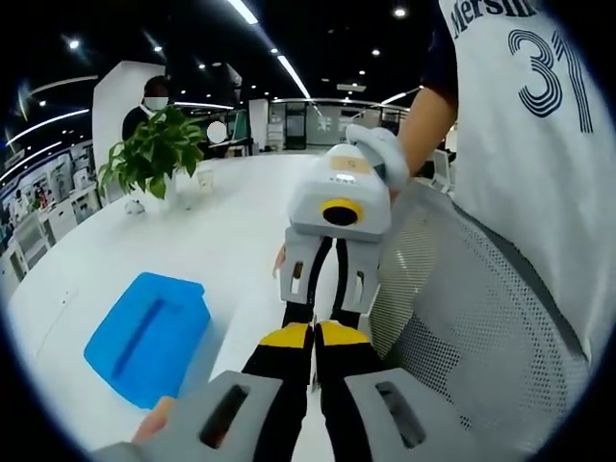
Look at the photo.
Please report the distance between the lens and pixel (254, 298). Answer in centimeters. 26.5 centimetres
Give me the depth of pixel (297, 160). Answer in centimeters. 134.5 centimetres
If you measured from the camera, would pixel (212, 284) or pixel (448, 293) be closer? pixel (448, 293)
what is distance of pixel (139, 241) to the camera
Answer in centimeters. 38.3 centimetres
